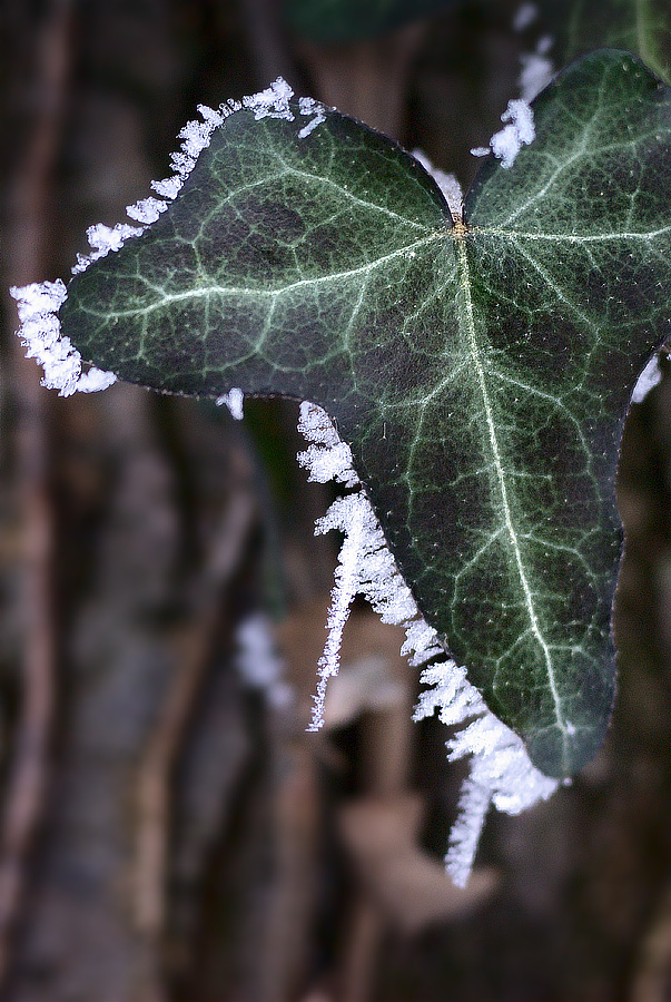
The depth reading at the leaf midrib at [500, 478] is 77 millimeters.
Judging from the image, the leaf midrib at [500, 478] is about 35 millimeters long.
